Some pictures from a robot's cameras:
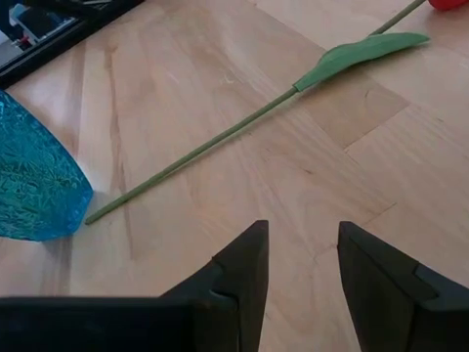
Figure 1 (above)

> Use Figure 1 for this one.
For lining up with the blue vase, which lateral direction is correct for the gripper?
left
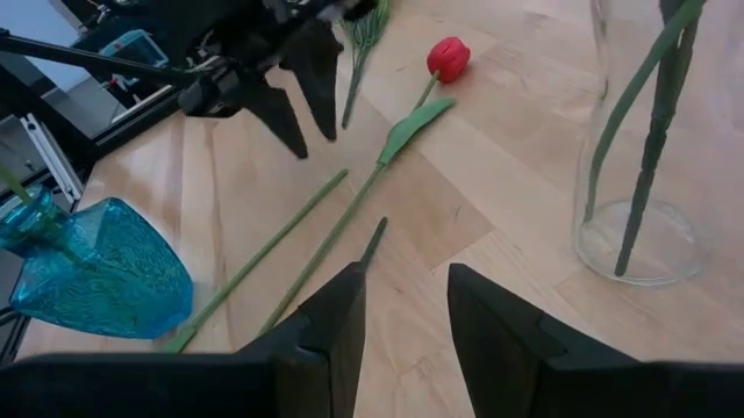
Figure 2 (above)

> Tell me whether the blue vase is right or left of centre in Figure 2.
left
